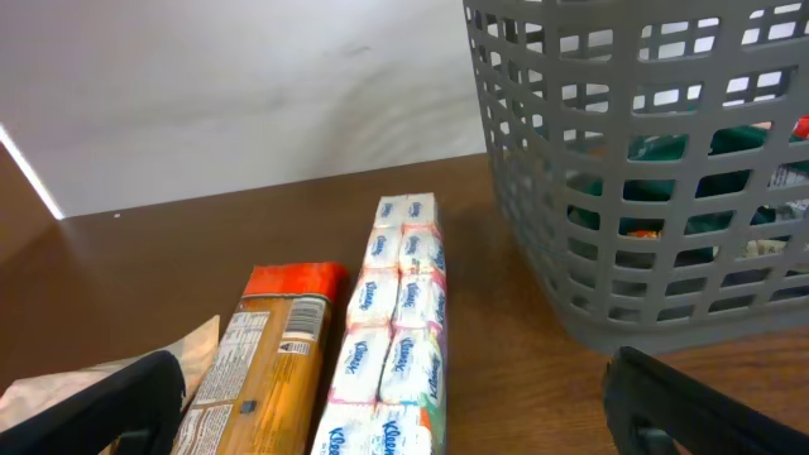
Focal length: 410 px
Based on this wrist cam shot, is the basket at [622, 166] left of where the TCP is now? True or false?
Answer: False.
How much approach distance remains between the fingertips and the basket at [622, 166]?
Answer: 10.7 cm.
